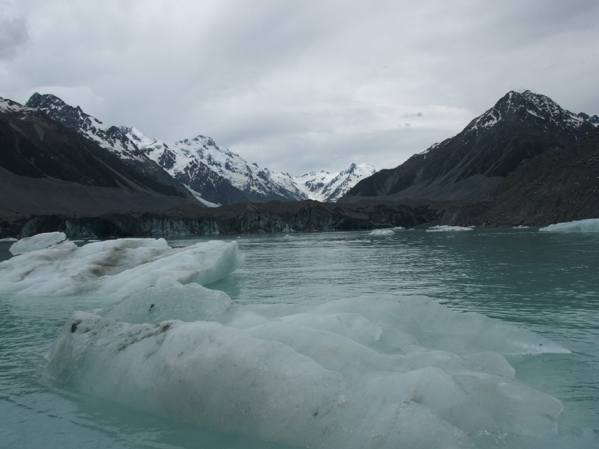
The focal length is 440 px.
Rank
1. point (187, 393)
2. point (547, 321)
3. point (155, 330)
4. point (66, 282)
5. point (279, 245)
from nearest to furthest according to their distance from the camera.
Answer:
point (187, 393) → point (155, 330) → point (547, 321) → point (66, 282) → point (279, 245)

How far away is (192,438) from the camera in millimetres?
4363

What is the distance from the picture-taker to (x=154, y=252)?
1878cm

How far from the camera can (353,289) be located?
1372cm

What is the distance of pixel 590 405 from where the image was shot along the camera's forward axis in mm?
4532

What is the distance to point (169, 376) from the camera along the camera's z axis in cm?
499

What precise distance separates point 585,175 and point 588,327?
5991 cm

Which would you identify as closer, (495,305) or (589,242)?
(495,305)

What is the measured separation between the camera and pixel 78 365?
6135 millimetres

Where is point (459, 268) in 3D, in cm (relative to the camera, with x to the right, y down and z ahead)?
(677, 187, 1817)

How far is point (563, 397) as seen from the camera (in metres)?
4.76

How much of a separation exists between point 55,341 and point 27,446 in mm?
3070

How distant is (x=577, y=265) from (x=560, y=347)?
12.3 metres

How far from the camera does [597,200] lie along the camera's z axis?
172 ft

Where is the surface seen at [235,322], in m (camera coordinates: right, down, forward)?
(-1.09, 1.68, 7.52)

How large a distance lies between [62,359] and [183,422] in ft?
8.90

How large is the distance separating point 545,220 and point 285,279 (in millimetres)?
55749

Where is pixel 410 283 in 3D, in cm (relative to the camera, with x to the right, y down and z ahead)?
(374, 199, 1449)

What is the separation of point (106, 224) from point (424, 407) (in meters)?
82.7

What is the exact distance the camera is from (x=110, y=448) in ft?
14.0

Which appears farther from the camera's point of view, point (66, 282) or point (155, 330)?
point (66, 282)

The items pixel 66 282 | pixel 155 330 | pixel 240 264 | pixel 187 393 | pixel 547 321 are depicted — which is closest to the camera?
pixel 187 393
